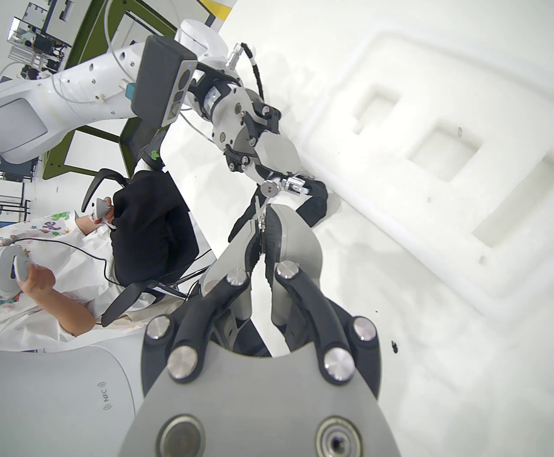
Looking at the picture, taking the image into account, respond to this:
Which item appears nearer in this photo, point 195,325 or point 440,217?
point 195,325

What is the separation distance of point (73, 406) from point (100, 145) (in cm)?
220.5

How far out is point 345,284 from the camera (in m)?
0.29

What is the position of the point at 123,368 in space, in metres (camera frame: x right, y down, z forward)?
(-0.232, 0.232, 0.320)

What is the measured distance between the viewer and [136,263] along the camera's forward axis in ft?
1.88

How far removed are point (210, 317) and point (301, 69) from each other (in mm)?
393

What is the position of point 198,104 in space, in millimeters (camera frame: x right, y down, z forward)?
(-92, -156, 269)

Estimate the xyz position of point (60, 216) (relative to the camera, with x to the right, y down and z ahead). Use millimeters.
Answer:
(-848, -31, 817)

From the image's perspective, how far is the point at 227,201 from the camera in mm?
425

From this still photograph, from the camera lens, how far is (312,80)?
0.32 meters

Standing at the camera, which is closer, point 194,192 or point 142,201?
point 194,192

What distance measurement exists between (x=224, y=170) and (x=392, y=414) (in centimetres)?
47.2

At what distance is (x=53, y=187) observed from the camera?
4.33 m

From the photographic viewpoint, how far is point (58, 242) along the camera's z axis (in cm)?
69.0

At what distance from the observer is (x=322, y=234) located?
0.31m

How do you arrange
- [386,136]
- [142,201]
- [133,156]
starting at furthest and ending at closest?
1. [133,156]
2. [142,201]
3. [386,136]

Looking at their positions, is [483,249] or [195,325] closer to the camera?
[195,325]

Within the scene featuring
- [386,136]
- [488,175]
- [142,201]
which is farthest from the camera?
[142,201]

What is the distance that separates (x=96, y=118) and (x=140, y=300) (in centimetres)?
64.2

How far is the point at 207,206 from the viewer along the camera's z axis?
46.1cm

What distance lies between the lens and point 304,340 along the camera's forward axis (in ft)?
0.24

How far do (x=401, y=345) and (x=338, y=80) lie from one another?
0.34m

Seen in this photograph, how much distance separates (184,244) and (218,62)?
0.59m
